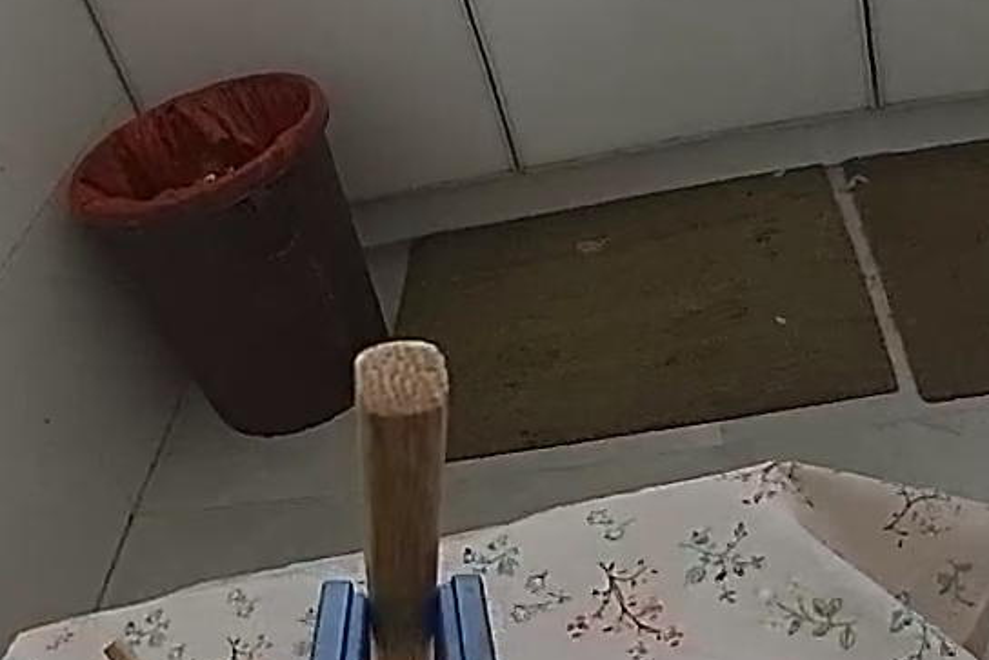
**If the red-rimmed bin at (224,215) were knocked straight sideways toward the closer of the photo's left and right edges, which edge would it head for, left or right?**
left

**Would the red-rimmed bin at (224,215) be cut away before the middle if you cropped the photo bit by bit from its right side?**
no

